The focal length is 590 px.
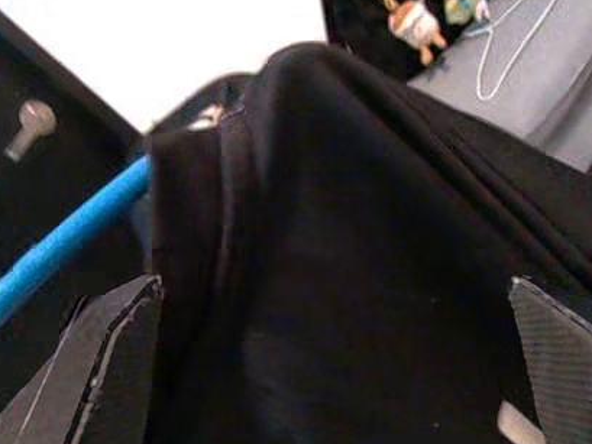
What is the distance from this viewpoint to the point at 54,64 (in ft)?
3.40

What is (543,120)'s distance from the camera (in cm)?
88.3

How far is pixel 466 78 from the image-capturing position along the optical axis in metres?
1.00

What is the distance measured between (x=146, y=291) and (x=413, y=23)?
101.4 centimetres

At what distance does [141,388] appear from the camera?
90mm

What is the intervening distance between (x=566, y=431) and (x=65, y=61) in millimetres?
1110

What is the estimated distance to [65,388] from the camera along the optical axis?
0.08 m

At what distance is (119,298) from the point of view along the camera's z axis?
93 mm

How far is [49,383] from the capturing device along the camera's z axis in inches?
3.07

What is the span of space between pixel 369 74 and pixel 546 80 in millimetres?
853

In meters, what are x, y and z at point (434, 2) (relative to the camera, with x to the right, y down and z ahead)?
(0.249, -0.395, 1.047)

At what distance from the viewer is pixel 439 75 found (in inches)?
41.86

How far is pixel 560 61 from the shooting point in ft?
2.94

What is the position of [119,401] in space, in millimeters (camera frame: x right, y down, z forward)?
(-25, 25, 82)

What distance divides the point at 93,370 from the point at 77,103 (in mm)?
1089

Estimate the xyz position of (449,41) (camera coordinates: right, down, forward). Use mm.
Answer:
(282, -334, 1077)
